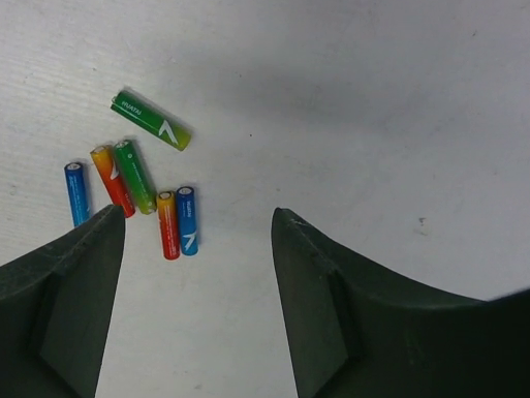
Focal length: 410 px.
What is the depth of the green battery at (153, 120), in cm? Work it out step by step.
Actual size ≈ 4.3 cm
Edges: (115, 97), (188, 142)
Apparent size = √((188 - 115)² + (142 - 97)²) = 86 px
Depth = focal length · actual size / apparent size = 410 · 4.3 / 86 = 20.5 cm
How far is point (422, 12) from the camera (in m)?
0.18
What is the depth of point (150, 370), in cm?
30.9
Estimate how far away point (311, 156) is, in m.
0.22
